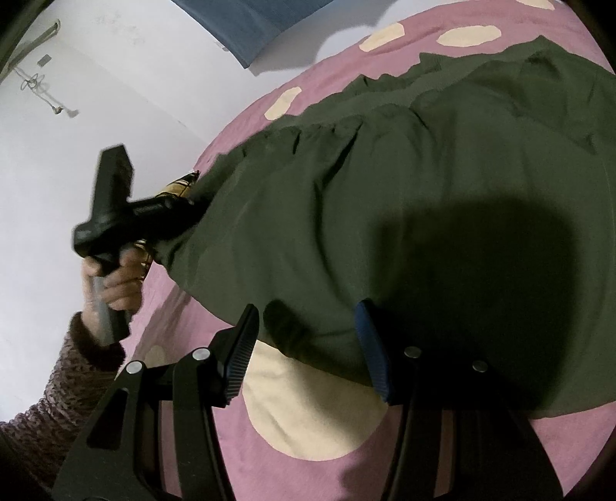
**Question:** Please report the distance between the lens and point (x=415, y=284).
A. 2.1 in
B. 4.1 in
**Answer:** B.

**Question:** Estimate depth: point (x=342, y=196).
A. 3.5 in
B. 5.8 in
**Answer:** B.

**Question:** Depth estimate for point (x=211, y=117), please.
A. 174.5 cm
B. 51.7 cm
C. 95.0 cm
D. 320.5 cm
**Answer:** C.

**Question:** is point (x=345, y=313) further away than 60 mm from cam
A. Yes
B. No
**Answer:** A.

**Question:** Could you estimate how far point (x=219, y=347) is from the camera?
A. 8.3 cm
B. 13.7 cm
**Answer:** A.

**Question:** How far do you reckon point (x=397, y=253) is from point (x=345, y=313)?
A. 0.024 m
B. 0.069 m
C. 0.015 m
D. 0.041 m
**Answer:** D.

